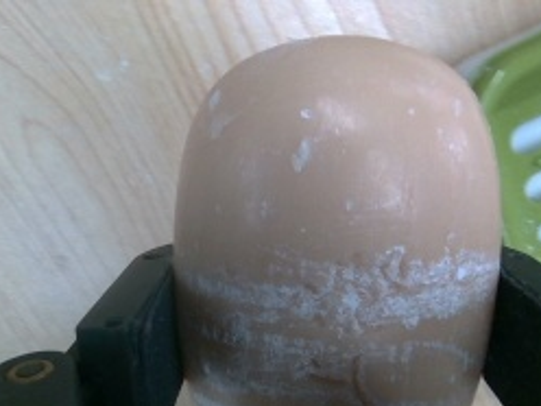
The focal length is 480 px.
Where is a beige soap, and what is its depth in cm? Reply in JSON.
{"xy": [337, 212], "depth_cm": 7.0}
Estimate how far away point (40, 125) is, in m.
0.15
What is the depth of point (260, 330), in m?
0.08
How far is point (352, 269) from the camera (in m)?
0.07
